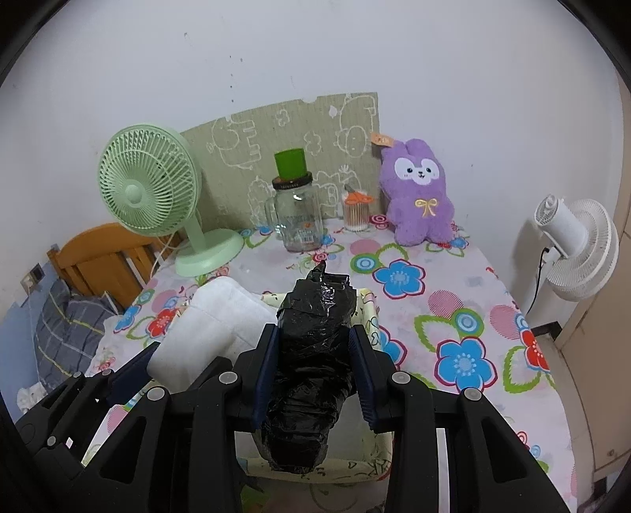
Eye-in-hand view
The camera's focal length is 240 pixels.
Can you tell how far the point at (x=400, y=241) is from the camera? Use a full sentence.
In camera coordinates, the point at (x=400, y=241) has a depth of 42.6 centimetres.

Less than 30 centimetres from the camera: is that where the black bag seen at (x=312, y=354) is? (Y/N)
Y

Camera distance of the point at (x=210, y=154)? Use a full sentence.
The depth at the point at (x=210, y=154) is 48.7 centimetres.

